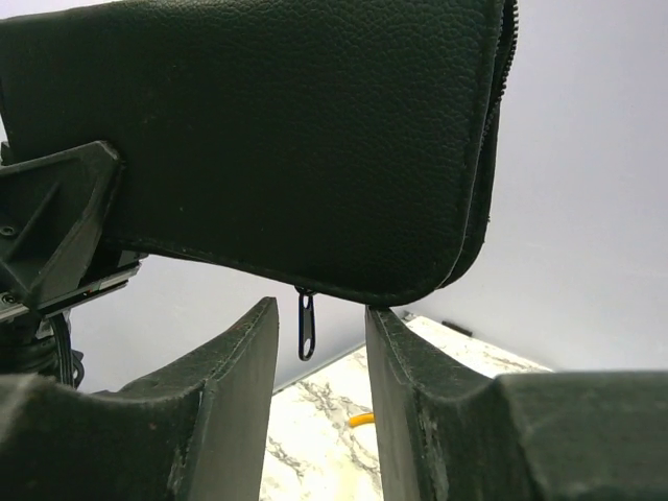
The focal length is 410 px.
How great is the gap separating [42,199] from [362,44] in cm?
15.8

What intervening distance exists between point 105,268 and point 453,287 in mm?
809

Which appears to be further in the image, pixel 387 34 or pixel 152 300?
pixel 152 300

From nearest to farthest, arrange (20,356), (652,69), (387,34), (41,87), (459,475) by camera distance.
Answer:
(459,475)
(387,34)
(41,87)
(20,356)
(652,69)

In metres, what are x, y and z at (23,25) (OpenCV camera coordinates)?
(-0.130, -0.094, 0.168)

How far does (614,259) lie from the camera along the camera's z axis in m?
0.64

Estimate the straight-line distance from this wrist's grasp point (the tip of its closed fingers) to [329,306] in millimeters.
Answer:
737

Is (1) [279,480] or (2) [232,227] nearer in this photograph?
(2) [232,227]

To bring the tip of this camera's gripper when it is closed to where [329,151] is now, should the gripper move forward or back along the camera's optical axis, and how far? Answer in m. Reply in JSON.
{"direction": "back", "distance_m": 0.026}

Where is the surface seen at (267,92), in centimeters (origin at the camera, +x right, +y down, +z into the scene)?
(-2.2, -5.0, 12.8)

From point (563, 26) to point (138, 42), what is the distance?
0.68 metres

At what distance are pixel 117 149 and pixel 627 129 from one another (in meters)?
0.67

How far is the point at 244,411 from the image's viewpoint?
0.308 feet

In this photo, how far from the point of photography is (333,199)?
0.13m

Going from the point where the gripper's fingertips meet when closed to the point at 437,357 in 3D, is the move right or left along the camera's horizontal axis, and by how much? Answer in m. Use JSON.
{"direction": "right", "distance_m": 0.028}

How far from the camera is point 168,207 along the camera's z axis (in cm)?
15.8

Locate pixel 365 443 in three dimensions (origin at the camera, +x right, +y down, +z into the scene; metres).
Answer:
(0.046, 0.300, 0.643)

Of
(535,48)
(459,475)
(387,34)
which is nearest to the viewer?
(459,475)

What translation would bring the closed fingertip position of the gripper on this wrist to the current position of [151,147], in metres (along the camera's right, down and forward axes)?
(-0.064, -0.060, 0.006)

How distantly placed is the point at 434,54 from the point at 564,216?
683 mm

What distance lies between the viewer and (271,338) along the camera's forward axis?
131 mm

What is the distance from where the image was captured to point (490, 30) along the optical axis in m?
0.10

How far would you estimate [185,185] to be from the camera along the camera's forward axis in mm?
152

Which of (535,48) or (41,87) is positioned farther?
(535,48)

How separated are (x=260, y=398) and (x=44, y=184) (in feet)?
0.48

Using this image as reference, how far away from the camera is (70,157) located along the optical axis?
170 millimetres

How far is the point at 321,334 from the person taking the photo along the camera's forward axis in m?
0.88
